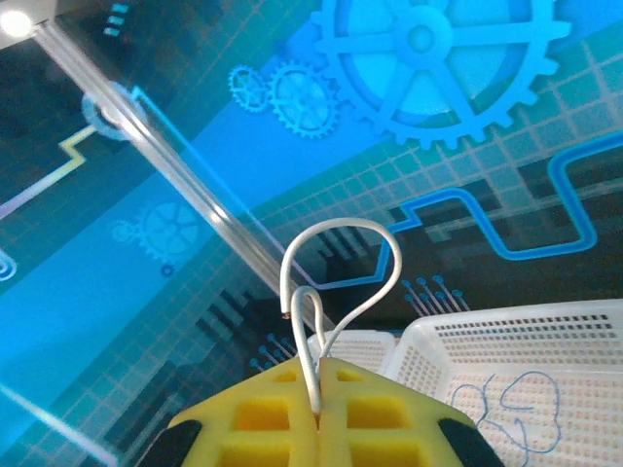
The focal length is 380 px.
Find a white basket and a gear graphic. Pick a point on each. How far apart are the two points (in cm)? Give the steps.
White basket: at (532, 372), depth ~ 56.3 cm
Gear graphic: at (412, 43), depth ~ 44.4 cm
Difference in the image plane ~ 47.9 cm
Depth difference = 56.3 - 44.4 = 11.9 cm
Total distance = sqrt(difference in the image plane**2 + depth difference**2) = sqrt(47.9**2 + 11.9**2) = 49.4 cm
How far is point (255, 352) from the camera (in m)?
0.911
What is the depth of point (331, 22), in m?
0.477
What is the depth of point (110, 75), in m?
0.781
